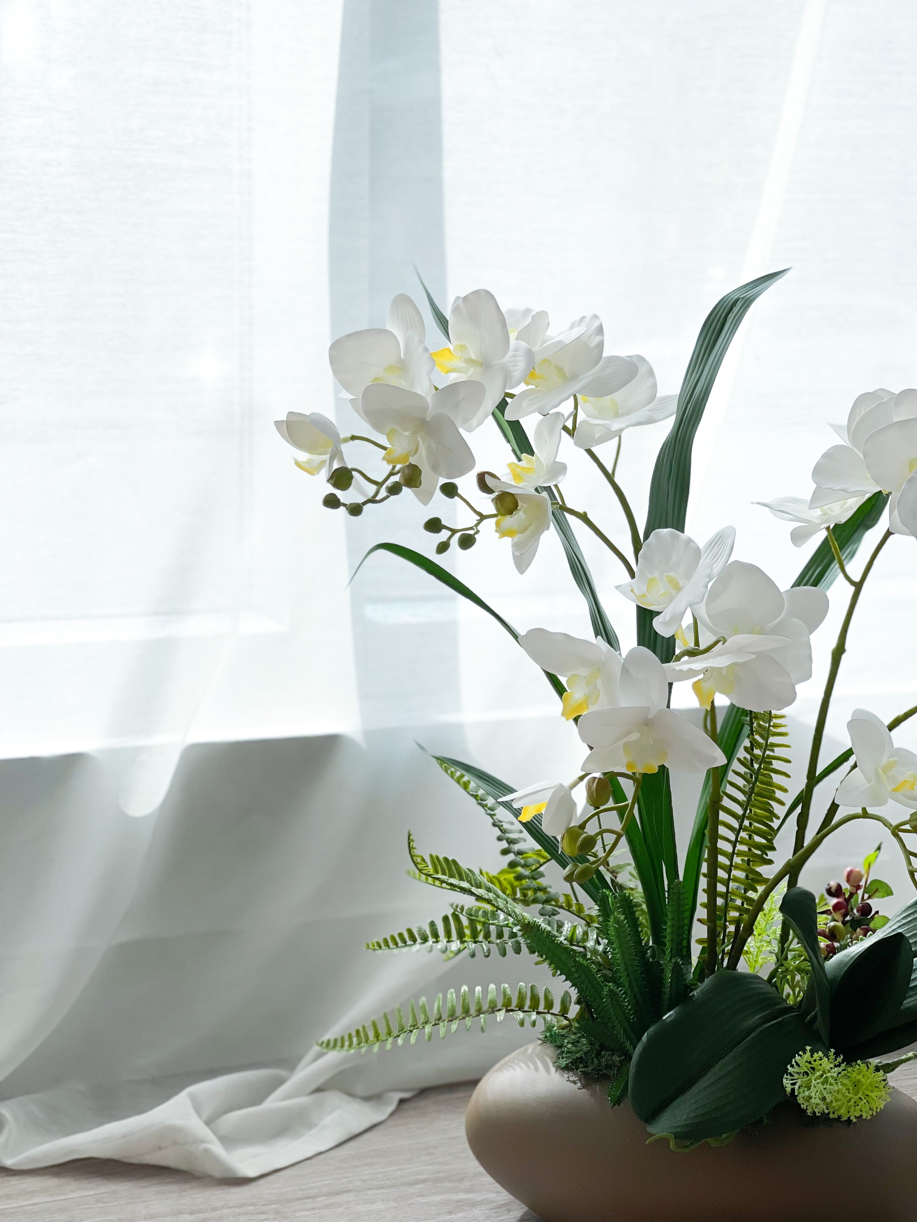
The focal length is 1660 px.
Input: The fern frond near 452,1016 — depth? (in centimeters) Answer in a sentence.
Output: The depth of the fern frond near 452,1016 is 115.6 cm.
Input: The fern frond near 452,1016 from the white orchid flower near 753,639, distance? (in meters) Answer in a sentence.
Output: The 3D distance between the fern frond near 452,1016 and the white orchid flower near 753,639 comes to 0.420 m.
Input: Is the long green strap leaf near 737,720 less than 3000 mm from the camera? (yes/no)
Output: Yes
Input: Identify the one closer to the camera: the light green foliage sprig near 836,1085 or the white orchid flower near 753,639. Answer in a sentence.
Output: Comparing the light green foliage sprig near 836,1085 with the white orchid flower near 753,639, the nearer to the camera is the white orchid flower.
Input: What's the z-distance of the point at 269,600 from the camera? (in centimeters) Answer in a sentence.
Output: Along the camera's viewing axis, the point at 269,600 is 153.2 cm out.
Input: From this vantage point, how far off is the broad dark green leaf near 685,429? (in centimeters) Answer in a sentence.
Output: From the lens, the broad dark green leaf near 685,429 is about 107.2 cm away.
